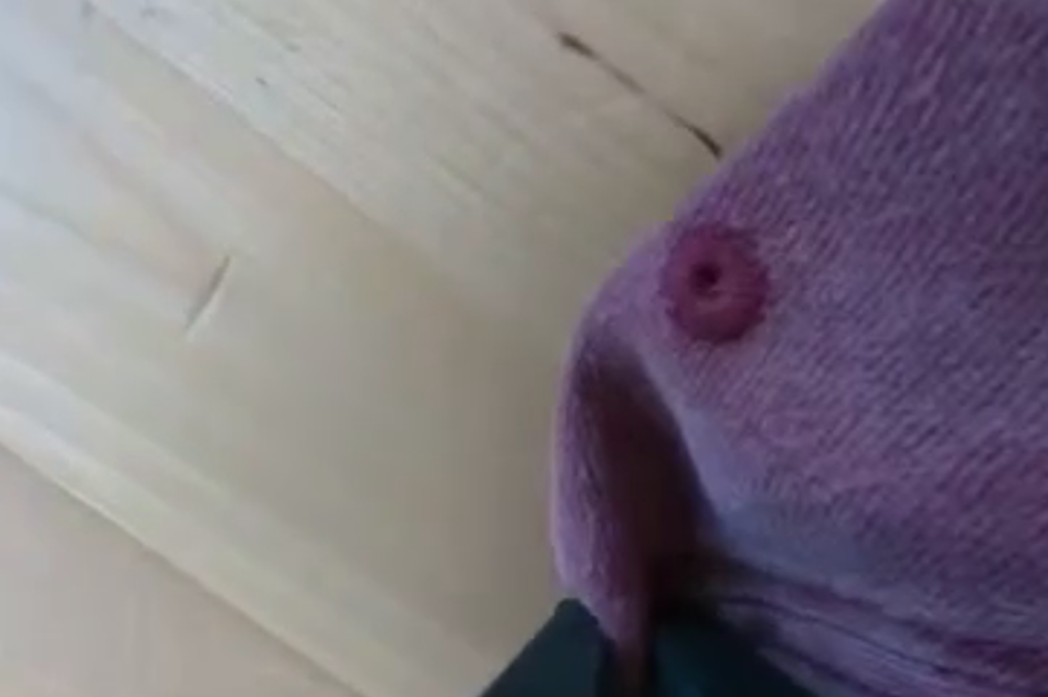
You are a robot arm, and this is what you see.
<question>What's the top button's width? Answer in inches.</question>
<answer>around 0.4 inches</answer>
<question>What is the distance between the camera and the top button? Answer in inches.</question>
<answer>around 3.8 inches</answer>
